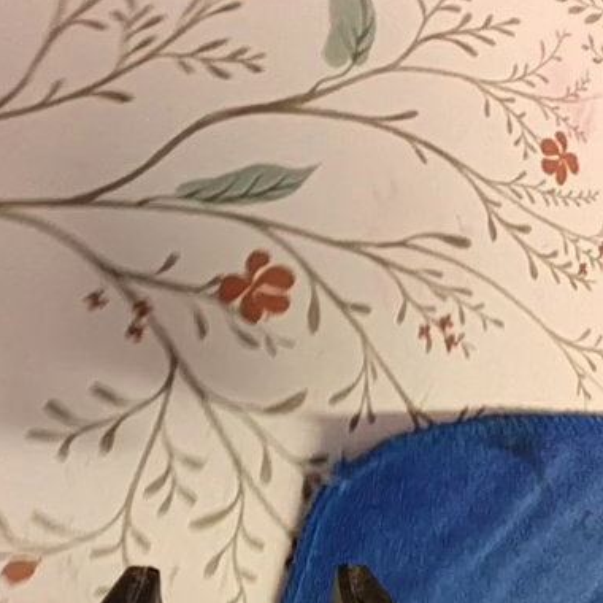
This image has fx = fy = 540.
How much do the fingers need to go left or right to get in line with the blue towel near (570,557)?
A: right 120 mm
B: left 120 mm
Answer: A
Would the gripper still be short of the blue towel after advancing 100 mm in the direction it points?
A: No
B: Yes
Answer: A
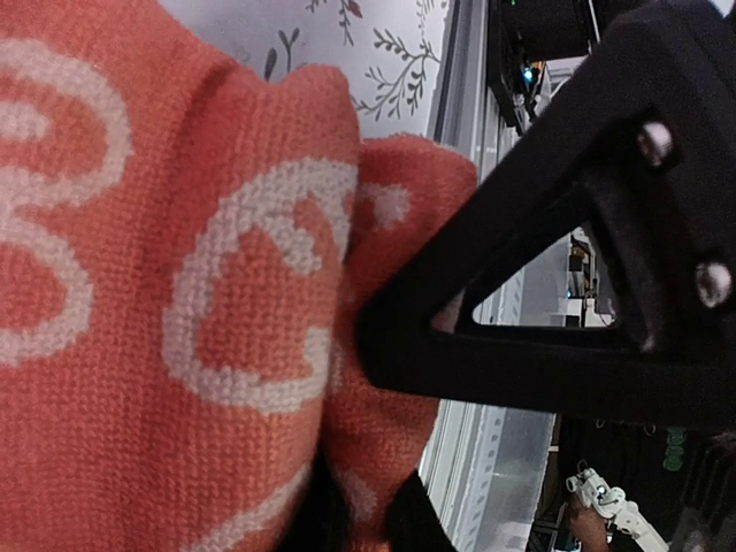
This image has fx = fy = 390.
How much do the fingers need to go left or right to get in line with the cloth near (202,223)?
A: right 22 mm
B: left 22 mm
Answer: B
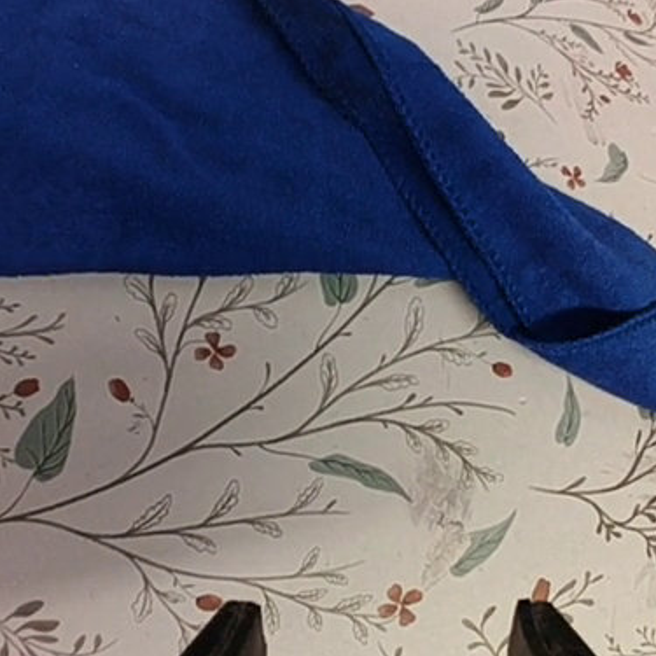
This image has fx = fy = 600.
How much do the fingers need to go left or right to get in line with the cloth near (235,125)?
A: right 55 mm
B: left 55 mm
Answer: B
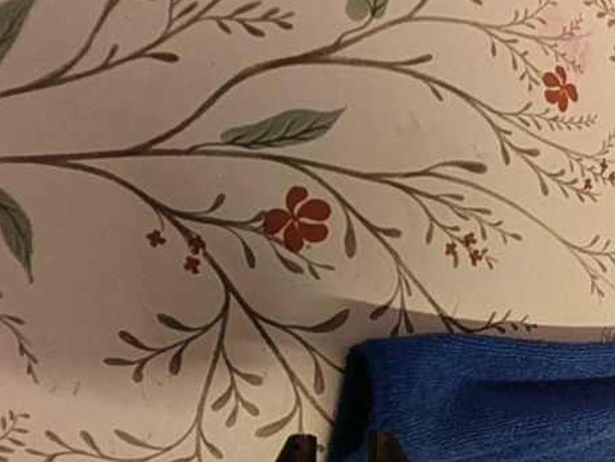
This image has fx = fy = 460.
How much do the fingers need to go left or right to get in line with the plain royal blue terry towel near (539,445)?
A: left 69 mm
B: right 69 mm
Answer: B
